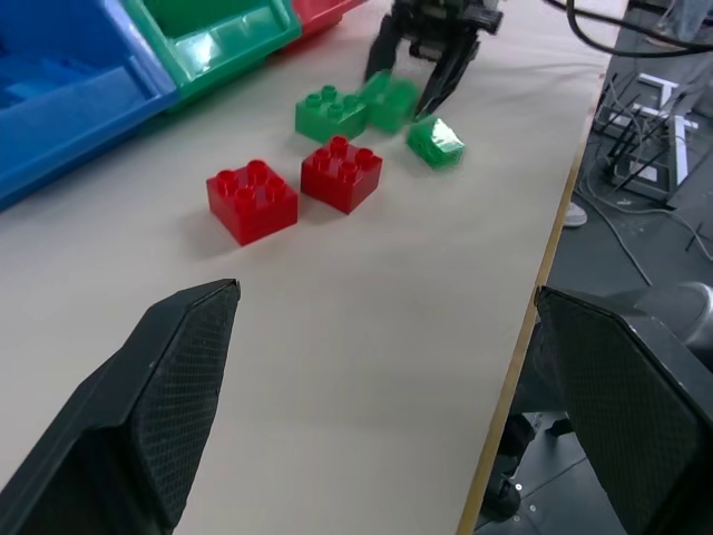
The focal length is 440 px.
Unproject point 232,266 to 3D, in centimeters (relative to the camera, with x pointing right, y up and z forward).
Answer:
(-5.5, 0.1, 19.5)

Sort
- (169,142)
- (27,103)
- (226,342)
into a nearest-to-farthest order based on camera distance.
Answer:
(226,342) → (27,103) → (169,142)

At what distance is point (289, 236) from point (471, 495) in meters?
0.133

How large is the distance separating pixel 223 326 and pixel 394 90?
0.779ft

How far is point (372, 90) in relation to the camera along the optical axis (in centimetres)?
28.3

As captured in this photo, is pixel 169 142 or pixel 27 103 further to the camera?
pixel 169 142

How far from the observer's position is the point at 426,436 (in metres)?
0.150

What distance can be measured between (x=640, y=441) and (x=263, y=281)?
0.495 ft

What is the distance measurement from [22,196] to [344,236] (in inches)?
6.12

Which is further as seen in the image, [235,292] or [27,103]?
[27,103]

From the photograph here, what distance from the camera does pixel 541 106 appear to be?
316 mm

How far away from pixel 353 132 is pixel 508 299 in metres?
0.144

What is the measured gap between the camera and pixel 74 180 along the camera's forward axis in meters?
0.223

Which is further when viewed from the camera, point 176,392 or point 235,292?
point 235,292

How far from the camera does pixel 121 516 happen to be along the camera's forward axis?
5.9cm

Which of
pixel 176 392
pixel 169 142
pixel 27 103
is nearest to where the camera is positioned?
pixel 176 392

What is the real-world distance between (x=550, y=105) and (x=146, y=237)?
0.286 meters

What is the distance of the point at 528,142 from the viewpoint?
11.18 inches

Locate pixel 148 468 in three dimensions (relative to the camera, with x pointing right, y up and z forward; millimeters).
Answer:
(-29, -28, 60)

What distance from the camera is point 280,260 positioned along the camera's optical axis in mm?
200

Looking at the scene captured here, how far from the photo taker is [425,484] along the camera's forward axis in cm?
13.9

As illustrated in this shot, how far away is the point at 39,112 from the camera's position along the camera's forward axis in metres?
0.187

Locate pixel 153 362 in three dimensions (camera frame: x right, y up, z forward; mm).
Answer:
(-29, -14, 64)
